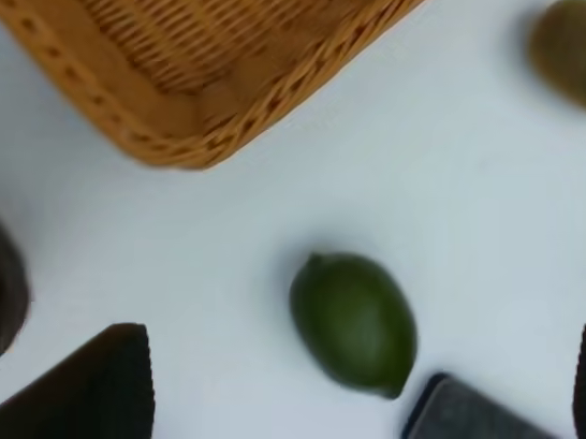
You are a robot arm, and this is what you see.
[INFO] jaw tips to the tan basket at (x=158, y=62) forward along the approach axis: 8.5 inches
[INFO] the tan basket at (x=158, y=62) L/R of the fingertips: left
